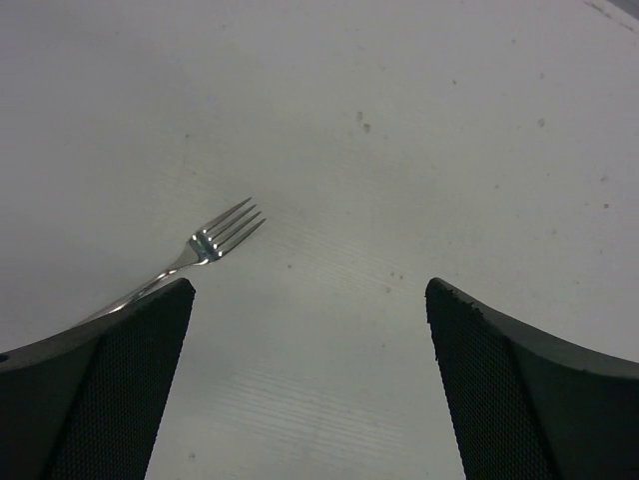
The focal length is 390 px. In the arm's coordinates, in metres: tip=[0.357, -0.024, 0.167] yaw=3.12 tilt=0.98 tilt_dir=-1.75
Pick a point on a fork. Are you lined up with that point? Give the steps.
Fork: at (212, 242)
Spot straight below the gripper: (262, 299)
Gap right in the picture ≈ -0.038 m
Gap up in the picture ≈ 0.041 m
Picture right, in the arm's axes = (cos(yaw), sin(yaw)) = (cos(3.12), sin(3.12)) = (-1.000, 0.022)
Picture up, in the arm's axes = (-sin(yaw), cos(yaw)) = (-0.022, -1.000)
Move = gap right × picture right + gap up × picture up = -0.038 × (-1.000, 0.022) + 0.041 × (-0.022, -1.000) = (0.037, -0.042) m
New position = tip + move = (0.357, -0.024) + (0.037, -0.042) = (0.394, -0.066) m
Length of the move = √(0.037² + (-0.042)²) = 0.056 m
Lined up (within 0.02 m)? 0.056 ≥ 0.02, so no
